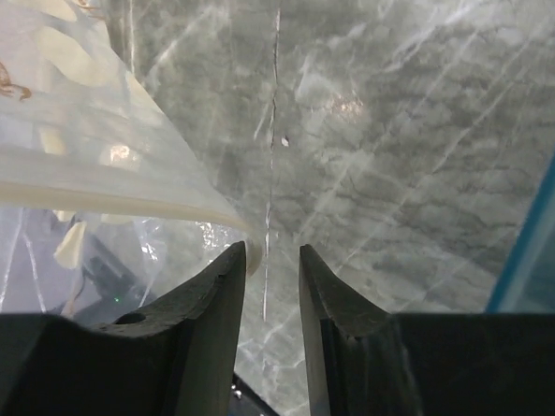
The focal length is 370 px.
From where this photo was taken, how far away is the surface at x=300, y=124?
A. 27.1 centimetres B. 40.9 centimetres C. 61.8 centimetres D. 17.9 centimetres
D. 17.9 centimetres
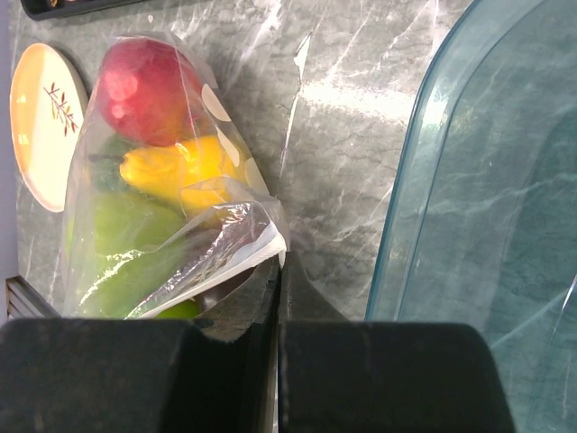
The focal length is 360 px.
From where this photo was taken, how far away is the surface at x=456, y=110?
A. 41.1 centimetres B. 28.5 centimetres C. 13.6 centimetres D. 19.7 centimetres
D. 19.7 centimetres
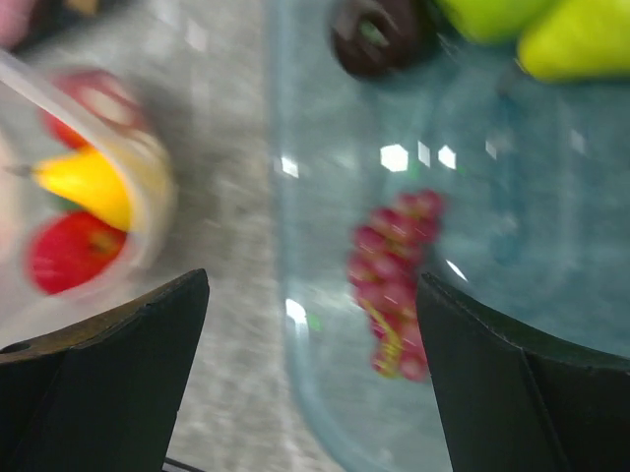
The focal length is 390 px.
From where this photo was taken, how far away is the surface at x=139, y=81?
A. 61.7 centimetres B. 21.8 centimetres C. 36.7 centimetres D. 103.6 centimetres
C. 36.7 centimetres
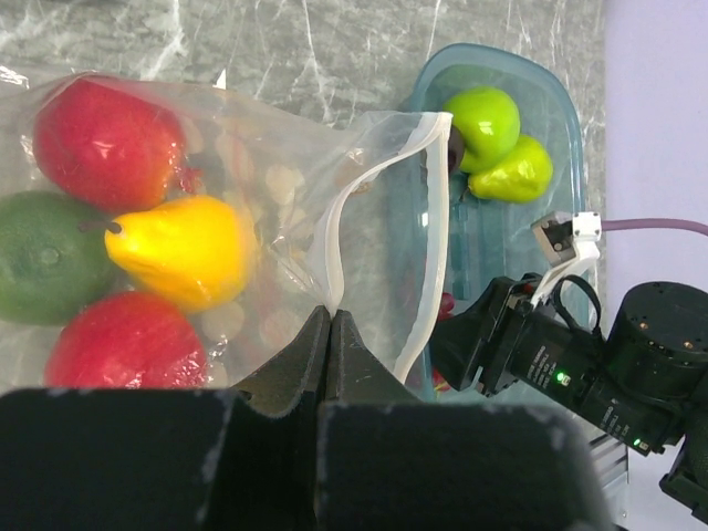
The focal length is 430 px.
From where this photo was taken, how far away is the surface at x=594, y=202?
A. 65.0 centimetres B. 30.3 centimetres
A. 65.0 centimetres
